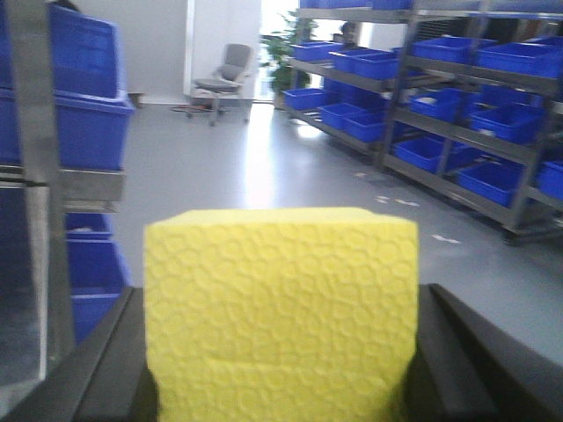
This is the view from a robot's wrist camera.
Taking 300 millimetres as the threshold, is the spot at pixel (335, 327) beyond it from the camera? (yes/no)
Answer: No.
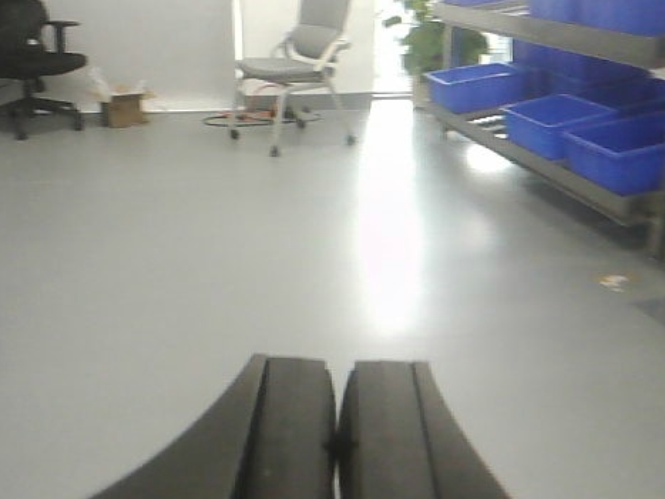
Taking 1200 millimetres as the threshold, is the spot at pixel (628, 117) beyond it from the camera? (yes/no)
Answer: Yes.
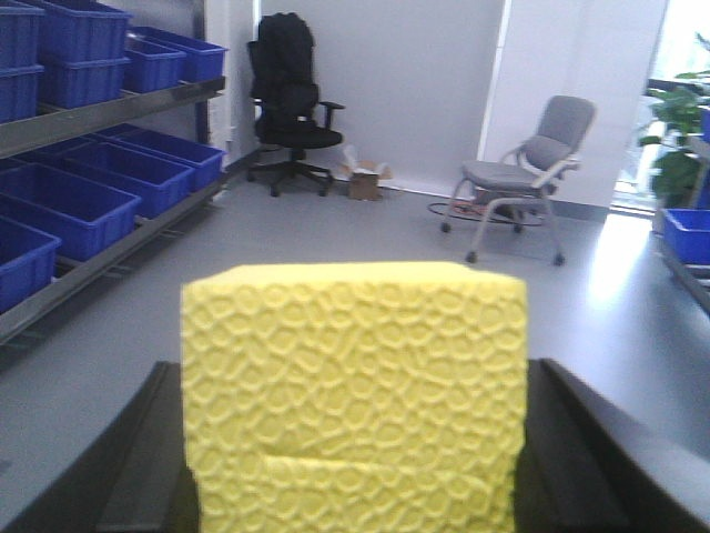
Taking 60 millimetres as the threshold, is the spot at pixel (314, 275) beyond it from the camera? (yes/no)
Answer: Yes.
